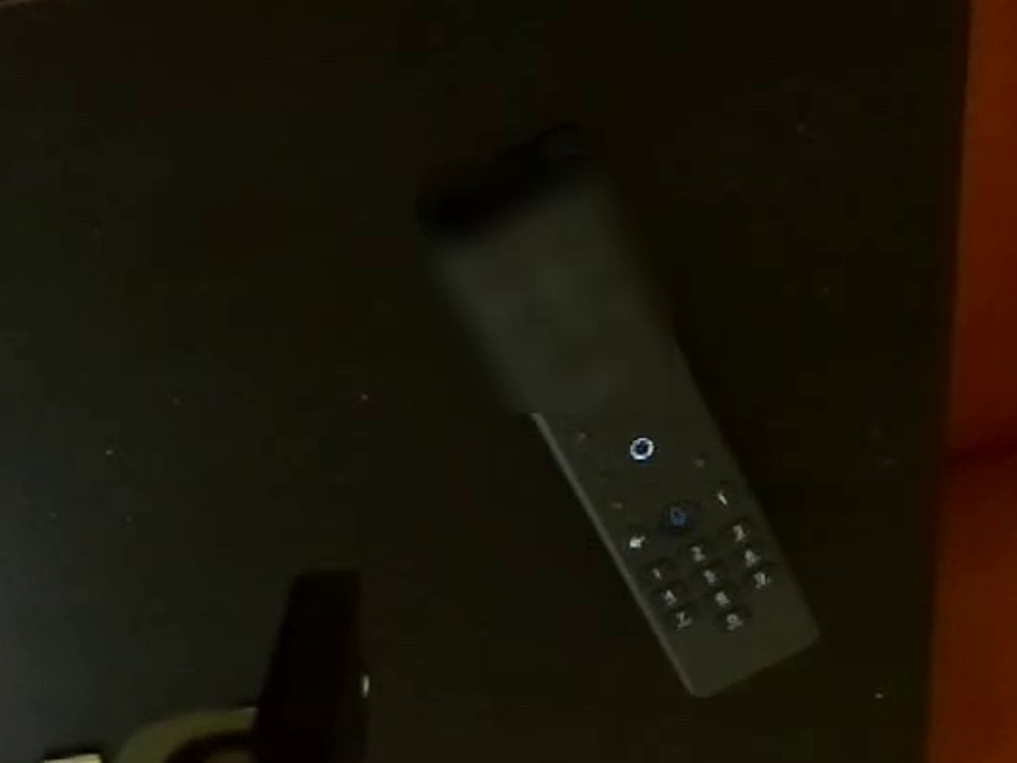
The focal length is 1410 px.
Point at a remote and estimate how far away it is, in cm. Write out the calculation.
Position in the image: (698, 541)
Edge pixels: (550, 454), (694, 382)
Apparent size = √((694 − 550)² + (454 − 382)²) = 161 px
Real size ≈ 4.4 cm
Distance = focal length × real size / apparent size = 1410 × 4.4 / 161 = 38.5 cm
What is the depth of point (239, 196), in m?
0.36
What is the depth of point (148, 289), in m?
0.37
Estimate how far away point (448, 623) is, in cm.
44.9
